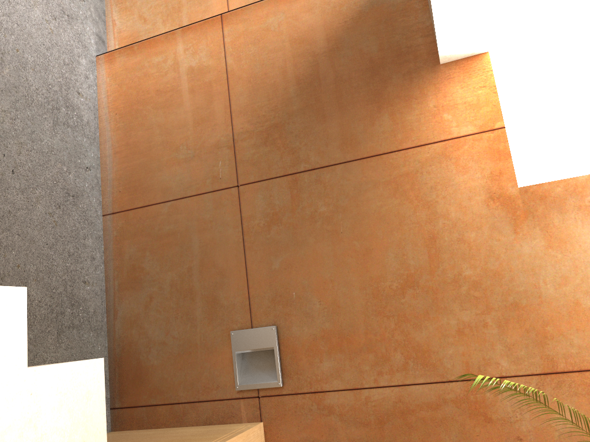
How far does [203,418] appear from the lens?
232 cm

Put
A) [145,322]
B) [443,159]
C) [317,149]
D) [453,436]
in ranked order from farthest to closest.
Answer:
[145,322], [317,149], [443,159], [453,436]

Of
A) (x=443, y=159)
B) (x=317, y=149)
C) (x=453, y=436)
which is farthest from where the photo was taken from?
(x=317, y=149)

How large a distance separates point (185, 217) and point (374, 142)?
986 mm

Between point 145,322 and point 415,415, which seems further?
point 145,322

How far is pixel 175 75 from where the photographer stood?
2679 millimetres

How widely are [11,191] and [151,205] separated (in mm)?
640

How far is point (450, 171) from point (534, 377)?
86cm

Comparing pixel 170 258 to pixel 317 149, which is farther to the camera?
pixel 170 258

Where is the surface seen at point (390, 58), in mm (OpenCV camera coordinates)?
(431, -732, 2297)

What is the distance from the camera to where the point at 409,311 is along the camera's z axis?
2.09m

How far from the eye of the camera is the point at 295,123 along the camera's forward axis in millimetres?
2402

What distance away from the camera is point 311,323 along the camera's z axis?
222cm

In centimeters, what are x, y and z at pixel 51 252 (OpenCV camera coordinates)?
(-110, 14, 231)

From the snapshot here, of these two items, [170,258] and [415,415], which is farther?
[170,258]

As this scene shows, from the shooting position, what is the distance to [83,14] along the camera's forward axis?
2.85 metres

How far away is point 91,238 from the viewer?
2583mm

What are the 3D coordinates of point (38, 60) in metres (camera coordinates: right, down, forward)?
(-1.23, -0.77, 2.45)

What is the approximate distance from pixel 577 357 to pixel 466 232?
60cm

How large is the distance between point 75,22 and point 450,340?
2.49 meters

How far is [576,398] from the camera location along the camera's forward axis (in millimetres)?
1851

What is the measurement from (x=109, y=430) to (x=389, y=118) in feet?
6.48

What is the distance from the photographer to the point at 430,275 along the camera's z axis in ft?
6.86
